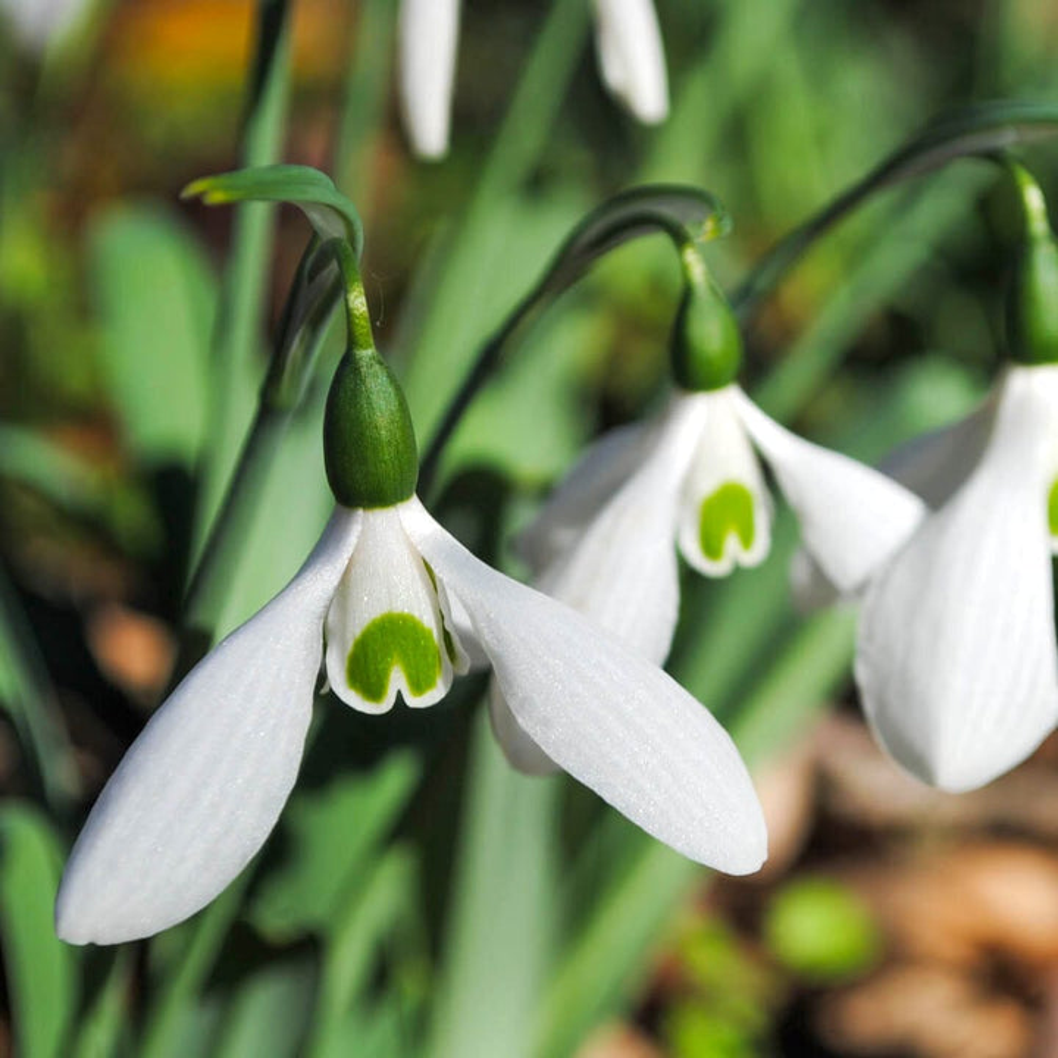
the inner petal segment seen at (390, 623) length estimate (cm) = 1.1
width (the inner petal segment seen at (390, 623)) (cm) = 0.7
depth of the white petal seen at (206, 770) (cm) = 11.5
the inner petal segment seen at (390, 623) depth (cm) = 12.3
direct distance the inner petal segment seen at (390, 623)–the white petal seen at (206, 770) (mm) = 14
